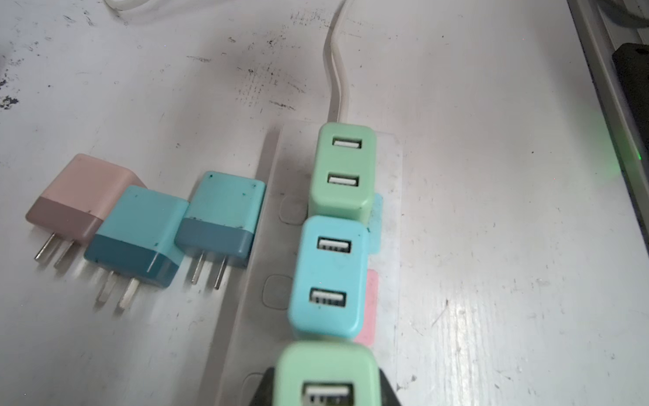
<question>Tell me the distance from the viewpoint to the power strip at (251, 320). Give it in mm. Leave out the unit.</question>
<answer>137</answer>
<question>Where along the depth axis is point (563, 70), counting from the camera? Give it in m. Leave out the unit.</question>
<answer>0.262</answer>
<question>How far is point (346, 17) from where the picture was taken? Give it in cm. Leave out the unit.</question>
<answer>28.2</answer>
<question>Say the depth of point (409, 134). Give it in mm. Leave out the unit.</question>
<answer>226</answer>
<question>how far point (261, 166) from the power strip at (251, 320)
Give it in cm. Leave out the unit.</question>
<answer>10.5</answer>
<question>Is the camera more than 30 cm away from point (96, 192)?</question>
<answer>No.</answer>
